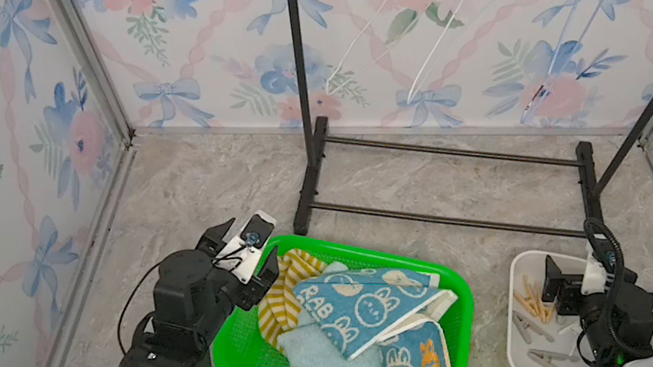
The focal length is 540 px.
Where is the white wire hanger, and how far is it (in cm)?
(441, 102), 121.8 cm
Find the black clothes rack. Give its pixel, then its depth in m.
(307, 208), 1.084 m
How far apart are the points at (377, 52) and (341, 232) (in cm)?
37.5
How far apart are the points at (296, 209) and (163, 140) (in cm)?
37.7
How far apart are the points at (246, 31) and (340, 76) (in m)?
0.217
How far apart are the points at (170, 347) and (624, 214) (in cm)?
89.8
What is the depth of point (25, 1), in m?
0.911
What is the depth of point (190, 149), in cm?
120.8
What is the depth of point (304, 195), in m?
1.111
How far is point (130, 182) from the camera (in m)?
1.169
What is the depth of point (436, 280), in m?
0.893
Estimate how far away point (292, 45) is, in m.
0.901
